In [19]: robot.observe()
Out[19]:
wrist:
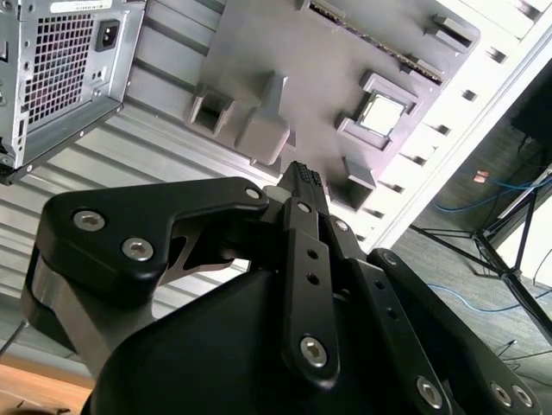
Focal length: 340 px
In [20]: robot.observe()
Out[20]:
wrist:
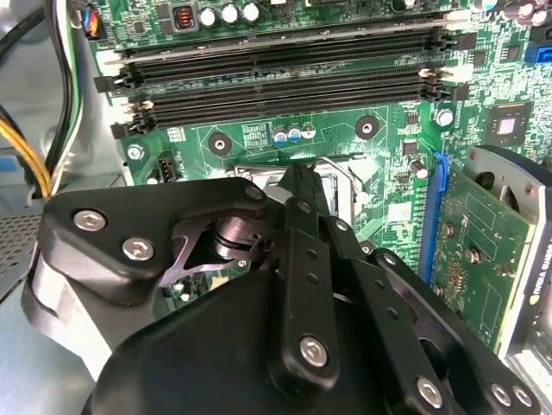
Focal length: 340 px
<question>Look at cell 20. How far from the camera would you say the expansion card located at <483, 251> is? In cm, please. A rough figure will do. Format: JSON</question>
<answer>{"value_cm": 15}</answer>
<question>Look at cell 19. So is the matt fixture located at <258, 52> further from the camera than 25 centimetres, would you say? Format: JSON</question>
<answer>{"value": true}</answer>
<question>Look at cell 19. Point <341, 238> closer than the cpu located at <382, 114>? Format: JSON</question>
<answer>{"value": true}</answer>
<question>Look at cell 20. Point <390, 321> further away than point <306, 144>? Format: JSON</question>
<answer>{"value": false}</answer>
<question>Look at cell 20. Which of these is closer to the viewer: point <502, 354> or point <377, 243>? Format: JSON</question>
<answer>{"value": "point <502, 354>"}</answer>
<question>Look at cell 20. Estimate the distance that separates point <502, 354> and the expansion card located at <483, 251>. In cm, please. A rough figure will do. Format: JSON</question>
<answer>{"value_cm": 5}</answer>
